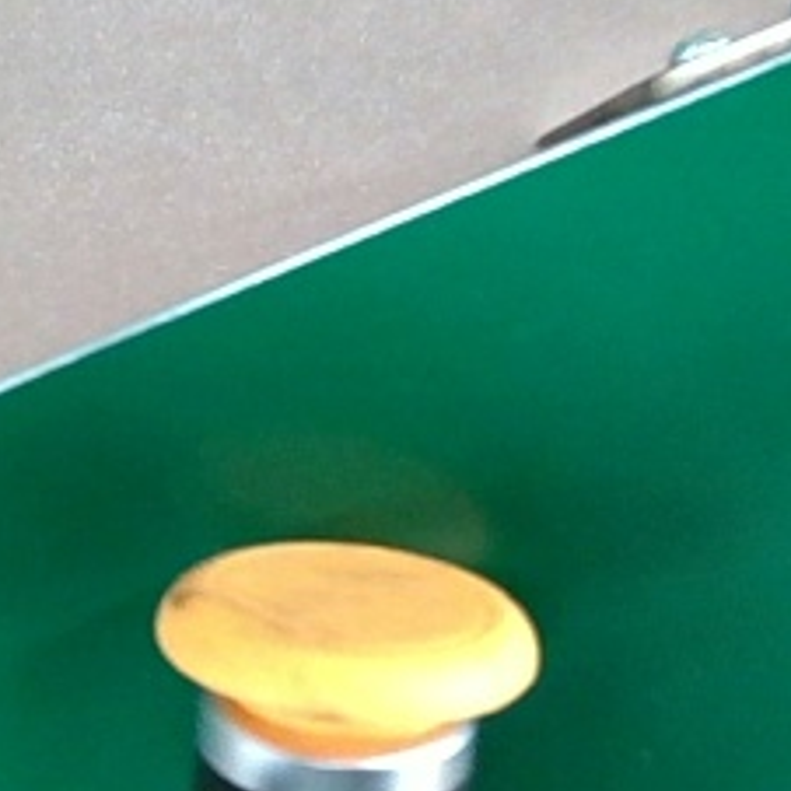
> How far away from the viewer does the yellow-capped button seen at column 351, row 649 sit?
5.0 inches
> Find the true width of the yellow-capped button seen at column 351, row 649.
1.4 inches
